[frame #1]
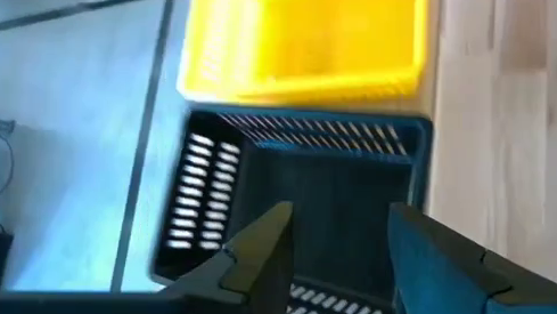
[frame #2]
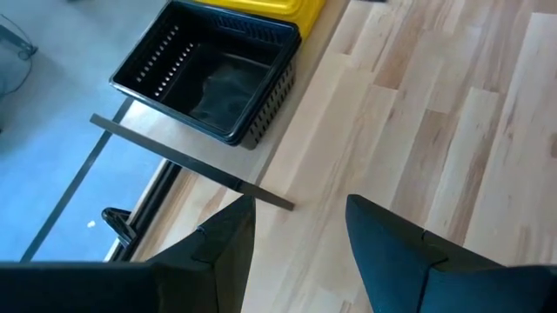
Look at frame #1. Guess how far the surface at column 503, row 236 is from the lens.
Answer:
around 12 in
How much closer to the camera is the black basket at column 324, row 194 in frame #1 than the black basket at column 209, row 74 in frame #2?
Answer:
3 in
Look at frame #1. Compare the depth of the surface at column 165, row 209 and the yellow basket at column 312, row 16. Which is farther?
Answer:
the yellow basket at column 312, row 16
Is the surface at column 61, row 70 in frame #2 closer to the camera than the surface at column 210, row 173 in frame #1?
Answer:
nope
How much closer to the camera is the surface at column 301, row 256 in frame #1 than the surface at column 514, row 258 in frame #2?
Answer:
3 in
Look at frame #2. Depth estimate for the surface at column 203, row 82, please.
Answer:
around 12 in
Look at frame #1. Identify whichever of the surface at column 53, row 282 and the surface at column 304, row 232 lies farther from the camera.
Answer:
the surface at column 53, row 282
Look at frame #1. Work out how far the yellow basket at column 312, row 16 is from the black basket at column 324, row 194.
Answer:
around 7 in
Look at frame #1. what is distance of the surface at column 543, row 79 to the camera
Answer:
around 12 in
